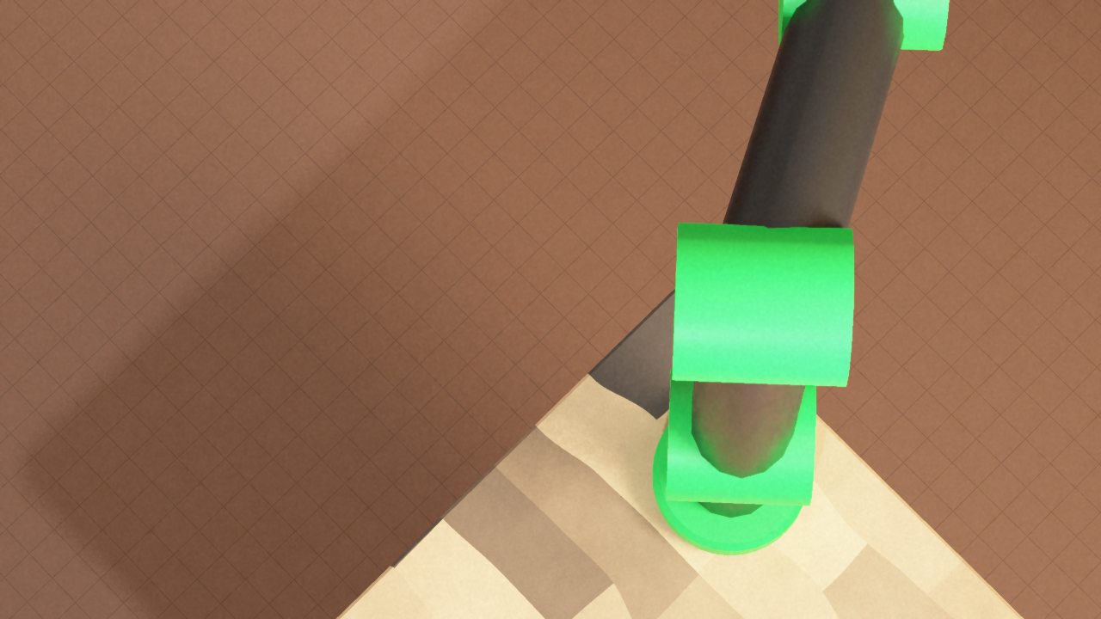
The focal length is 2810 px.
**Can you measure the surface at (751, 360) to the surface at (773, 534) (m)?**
approx. 0.43m

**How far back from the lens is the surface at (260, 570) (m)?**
approx. 2.34m

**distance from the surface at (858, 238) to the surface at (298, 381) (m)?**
approx. 0.49m

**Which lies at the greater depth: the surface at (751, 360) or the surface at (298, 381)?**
the surface at (298, 381)

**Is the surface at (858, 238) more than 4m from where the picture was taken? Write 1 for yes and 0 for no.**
0

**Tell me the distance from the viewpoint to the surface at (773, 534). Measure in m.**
approx. 1.61m

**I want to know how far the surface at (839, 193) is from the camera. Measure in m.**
approx. 1.23m

